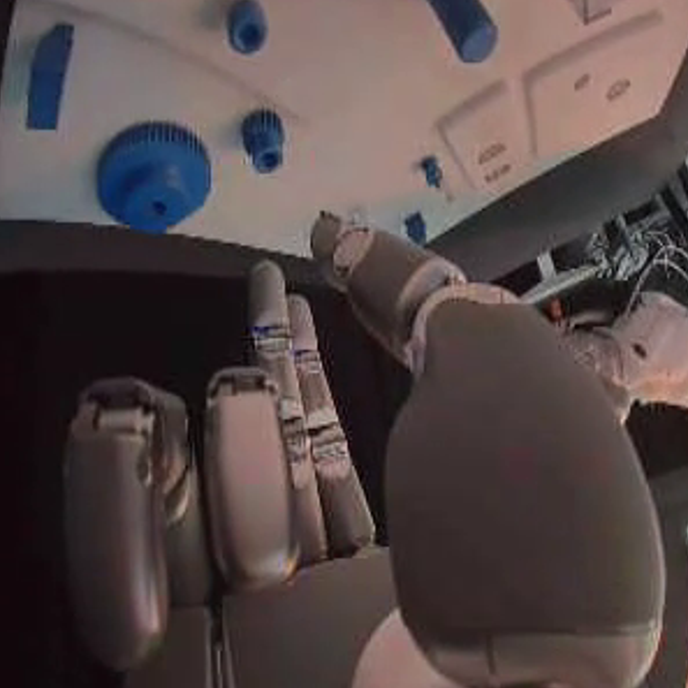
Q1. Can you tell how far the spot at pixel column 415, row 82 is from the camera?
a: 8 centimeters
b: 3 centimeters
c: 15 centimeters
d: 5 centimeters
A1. c

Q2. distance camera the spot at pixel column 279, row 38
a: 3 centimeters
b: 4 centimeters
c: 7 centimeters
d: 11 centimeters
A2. d

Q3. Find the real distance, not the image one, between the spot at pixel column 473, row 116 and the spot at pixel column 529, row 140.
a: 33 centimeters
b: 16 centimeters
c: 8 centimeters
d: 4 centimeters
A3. c

